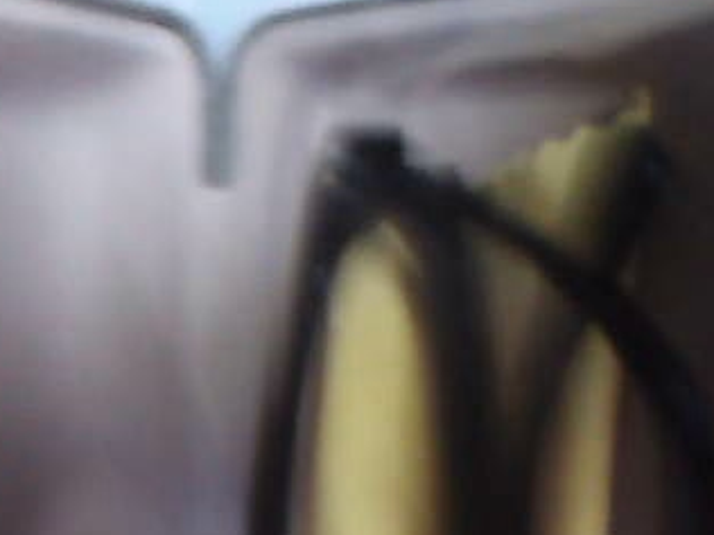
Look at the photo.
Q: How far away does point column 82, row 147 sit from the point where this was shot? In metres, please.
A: Roughly 0.118 m from the viewpoint.
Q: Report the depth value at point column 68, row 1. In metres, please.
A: I'd say 0.114 m.
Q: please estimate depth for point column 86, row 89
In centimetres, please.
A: About 11.7 cm.
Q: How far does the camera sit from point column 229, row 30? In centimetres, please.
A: Its depth is about 12.3 cm.
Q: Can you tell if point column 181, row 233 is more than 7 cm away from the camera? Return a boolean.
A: True
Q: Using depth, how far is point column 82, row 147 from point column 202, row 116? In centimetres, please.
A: That's roughly 1.5 cm.
